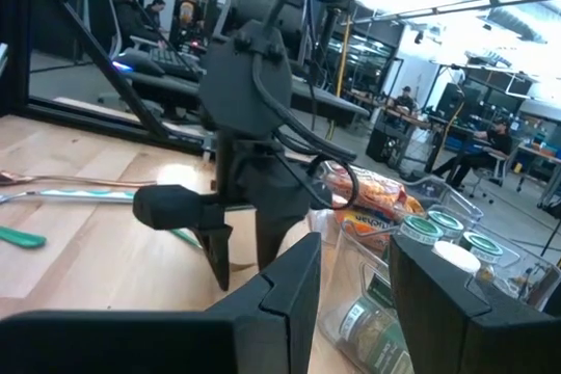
Input: Would you need to slide right to line up with the green handle @ (27, 240)?
a: No
b: Yes
Output: a
Input: Is the green handle @ (27, 240) still farther away than 7 cm along the line the tool tip is pointing?
a: Yes
b: No
Output: a
